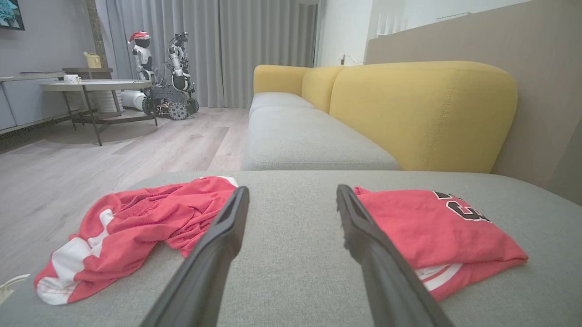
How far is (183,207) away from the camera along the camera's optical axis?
0.317 metres

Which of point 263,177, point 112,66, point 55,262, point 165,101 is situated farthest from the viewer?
point 112,66

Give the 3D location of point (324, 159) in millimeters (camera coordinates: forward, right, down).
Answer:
(747, 112, -47)

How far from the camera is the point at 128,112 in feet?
9.240

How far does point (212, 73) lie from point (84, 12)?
161.0 centimetres

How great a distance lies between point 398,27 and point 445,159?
1517mm

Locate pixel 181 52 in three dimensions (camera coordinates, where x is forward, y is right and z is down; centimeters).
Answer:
(252.9, -126.9, -140.8)

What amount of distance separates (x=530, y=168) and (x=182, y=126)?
8.597 ft

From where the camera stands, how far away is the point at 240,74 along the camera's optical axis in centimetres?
348.3

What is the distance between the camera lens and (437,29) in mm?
1073

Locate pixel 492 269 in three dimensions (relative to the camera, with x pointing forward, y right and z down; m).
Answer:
(0.283, 0.266, 0.128)

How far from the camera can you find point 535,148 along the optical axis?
67.0 centimetres

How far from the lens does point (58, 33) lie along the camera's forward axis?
214.7 centimetres

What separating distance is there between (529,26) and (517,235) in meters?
0.782

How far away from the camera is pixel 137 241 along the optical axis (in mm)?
264

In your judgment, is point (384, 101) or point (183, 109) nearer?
point (384, 101)

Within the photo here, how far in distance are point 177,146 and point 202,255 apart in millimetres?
1958

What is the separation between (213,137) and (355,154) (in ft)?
5.314

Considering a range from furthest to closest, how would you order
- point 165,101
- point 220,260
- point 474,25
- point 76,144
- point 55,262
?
point 165,101
point 76,144
point 474,25
point 55,262
point 220,260

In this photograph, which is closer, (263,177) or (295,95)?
(263,177)

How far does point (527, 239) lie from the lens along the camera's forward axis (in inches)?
13.76

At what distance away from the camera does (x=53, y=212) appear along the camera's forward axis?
3.017ft

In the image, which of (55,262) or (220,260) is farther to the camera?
(55,262)
